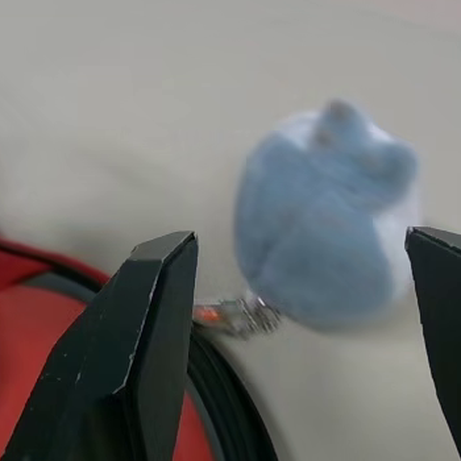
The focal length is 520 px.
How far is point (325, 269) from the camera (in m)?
0.17
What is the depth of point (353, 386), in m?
0.19
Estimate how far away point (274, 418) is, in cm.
17.6
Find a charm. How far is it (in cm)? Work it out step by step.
Position in the image: (325, 217)
Endpoints: (233, 216), (418, 216)
Size in the image = 418 - 233 = 185 px
Real size ≈ 6.4 cm
Depth = focal length * real size / size in the image = 520 * 6.4 / 185 = 18.0 cm
